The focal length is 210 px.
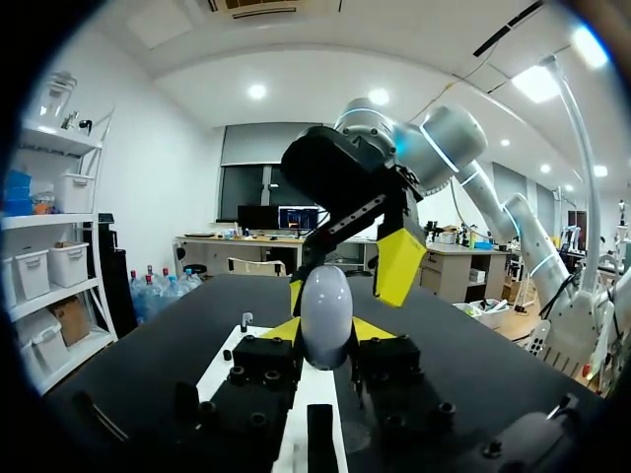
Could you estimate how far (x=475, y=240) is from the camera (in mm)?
1885

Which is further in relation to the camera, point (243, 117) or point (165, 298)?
point (243, 117)

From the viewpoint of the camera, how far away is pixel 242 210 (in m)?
2.490

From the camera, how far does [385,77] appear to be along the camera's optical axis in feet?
5.238

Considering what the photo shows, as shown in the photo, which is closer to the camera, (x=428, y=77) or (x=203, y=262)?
(x=428, y=77)

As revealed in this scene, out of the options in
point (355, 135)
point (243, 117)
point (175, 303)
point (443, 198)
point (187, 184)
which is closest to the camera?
point (355, 135)

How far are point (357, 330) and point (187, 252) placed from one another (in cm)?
292.3

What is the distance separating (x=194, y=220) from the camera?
2.538 m

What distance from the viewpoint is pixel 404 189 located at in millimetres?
135

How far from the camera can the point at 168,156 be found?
5.881 ft

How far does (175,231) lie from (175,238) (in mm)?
101

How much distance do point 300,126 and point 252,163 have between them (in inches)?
35.50

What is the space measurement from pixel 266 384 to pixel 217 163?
3.381 meters

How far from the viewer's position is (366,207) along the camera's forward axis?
18.1 cm

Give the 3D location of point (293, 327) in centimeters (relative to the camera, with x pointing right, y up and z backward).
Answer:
(-1.6, -4.4, -9.7)

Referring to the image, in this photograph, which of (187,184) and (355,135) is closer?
(355,135)

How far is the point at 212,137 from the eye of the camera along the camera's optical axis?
105.44 inches

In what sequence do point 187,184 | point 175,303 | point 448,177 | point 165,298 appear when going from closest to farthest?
point 448,177, point 175,303, point 165,298, point 187,184

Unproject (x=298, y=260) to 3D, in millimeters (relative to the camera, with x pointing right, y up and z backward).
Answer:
(-302, -223, -2311)

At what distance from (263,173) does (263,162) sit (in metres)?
0.180

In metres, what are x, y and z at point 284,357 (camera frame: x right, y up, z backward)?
(-0.016, -0.045, -0.070)

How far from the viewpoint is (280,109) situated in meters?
2.347

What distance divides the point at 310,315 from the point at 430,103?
2.827 meters
